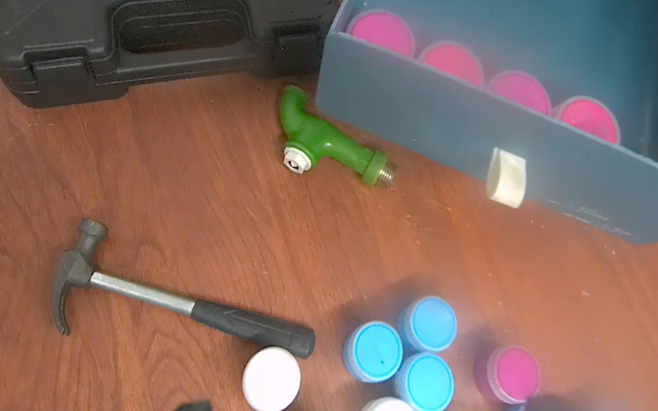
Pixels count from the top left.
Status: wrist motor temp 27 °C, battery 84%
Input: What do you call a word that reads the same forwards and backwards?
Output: It's called a palindrome.
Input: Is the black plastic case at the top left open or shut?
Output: Shut
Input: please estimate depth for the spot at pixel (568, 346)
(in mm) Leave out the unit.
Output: 394
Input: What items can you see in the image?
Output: There's a claw hammer, a green tap, a black case, a blue-grey box or drawer with a white pull tab, and several round pots with blue, pink or white tops on a wooden surface.
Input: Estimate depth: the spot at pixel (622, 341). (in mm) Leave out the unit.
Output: 402
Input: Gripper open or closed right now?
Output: I can't tell, because the gripper's jaws aren't clearly visible in this view.
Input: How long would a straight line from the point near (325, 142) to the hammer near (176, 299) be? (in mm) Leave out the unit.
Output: 141
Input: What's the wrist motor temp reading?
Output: The wrist motor temp is 27 °C.
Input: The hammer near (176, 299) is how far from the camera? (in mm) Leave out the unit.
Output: 356
